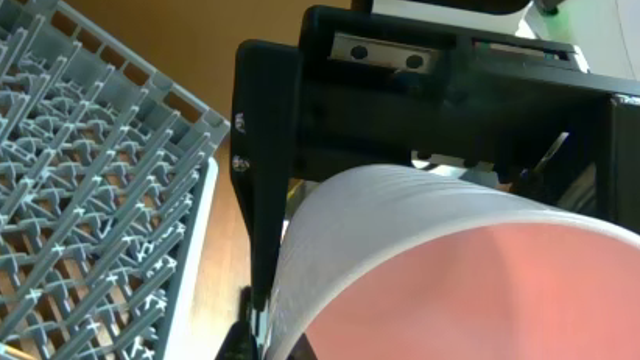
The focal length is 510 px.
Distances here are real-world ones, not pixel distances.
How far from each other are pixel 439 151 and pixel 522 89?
0.036 m

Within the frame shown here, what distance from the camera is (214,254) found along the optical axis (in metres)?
0.697

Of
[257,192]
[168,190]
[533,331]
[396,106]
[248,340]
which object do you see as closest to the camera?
[248,340]

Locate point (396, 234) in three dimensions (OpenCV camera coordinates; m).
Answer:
(0.011, 0.008, 0.077)

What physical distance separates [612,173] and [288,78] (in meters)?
0.101

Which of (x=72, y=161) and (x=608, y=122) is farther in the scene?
(x=72, y=161)

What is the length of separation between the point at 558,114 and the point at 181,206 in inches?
21.29

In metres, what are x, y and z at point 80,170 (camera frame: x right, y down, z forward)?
(-0.291, -0.011, 0.587)

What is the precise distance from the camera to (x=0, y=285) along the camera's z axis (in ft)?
1.464

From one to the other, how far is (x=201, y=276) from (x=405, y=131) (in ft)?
1.707

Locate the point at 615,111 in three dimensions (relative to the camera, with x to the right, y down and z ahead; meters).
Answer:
(0.090, -0.021, 0.162)

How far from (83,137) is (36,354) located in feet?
0.937

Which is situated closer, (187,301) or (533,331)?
(533,331)

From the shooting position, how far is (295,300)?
85 millimetres

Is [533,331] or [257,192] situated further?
[257,192]

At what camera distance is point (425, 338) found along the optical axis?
137mm

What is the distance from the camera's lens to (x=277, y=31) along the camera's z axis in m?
0.839

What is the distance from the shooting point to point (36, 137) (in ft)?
1.875

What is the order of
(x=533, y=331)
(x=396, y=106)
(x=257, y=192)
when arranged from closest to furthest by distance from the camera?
(x=533, y=331)
(x=257, y=192)
(x=396, y=106)

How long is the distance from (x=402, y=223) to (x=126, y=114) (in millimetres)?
615

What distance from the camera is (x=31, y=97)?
591 millimetres

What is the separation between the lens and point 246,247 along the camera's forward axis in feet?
2.497

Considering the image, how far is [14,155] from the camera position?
0.536 meters
